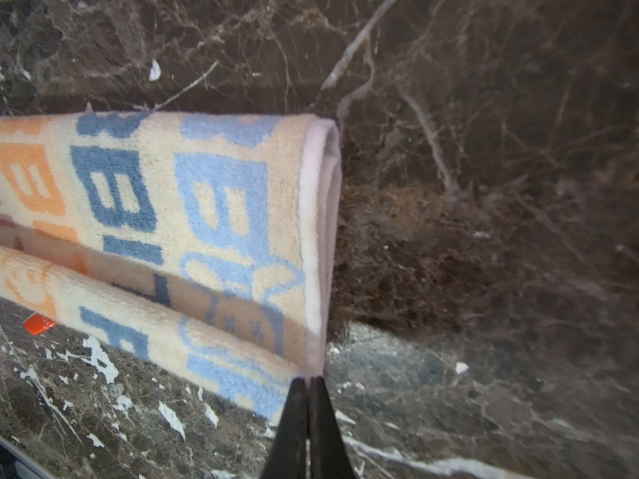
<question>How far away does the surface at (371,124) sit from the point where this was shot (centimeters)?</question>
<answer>around 10.0 cm</answer>
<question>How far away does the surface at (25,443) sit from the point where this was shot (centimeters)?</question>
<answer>around 27.2 cm</answer>
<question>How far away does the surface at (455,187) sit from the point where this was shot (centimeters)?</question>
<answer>around 9.6 cm</answer>
